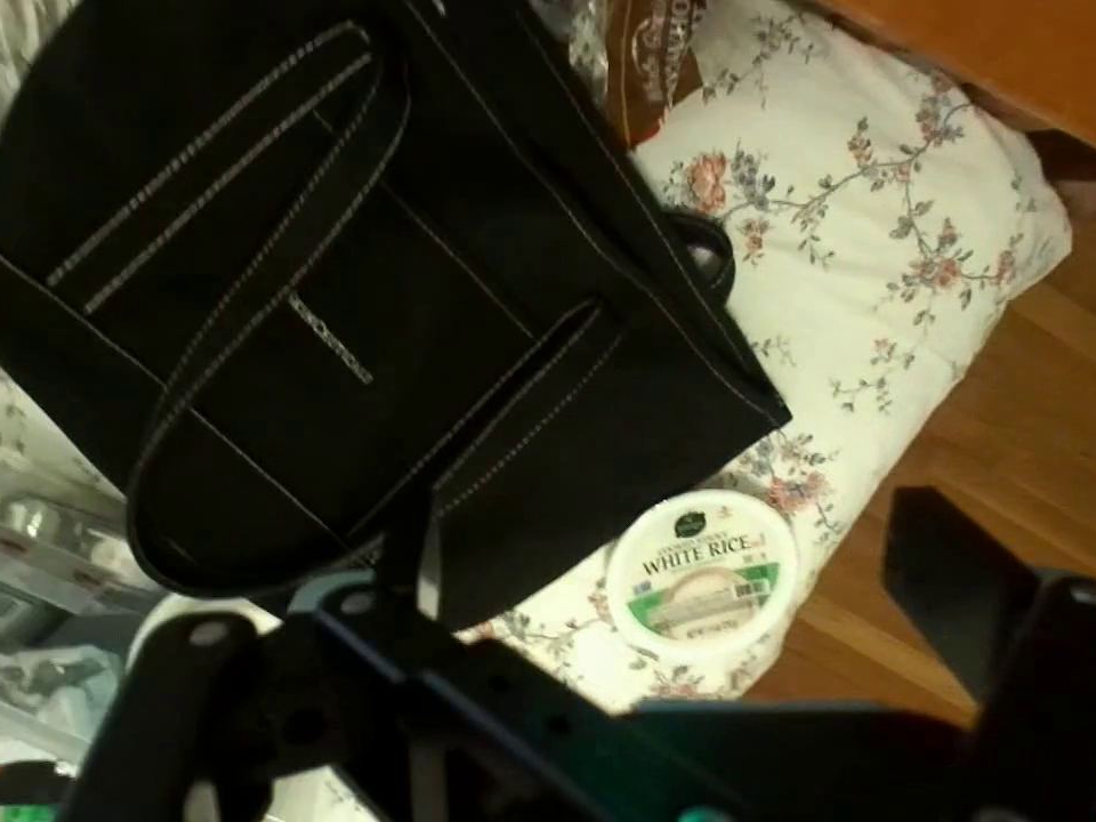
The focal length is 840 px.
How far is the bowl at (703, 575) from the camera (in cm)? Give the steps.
True size ≈ 13.5 cm
Edges: (606, 594), (795, 557)
Apparent size = √((795 - 606)² + (594 - 557)²) = 193 px
Depth = focal length × true size / apparent size = 840 × 13.5 / 193 = 58.8 cm
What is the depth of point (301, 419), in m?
0.519
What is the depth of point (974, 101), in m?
0.525
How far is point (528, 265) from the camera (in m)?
0.504
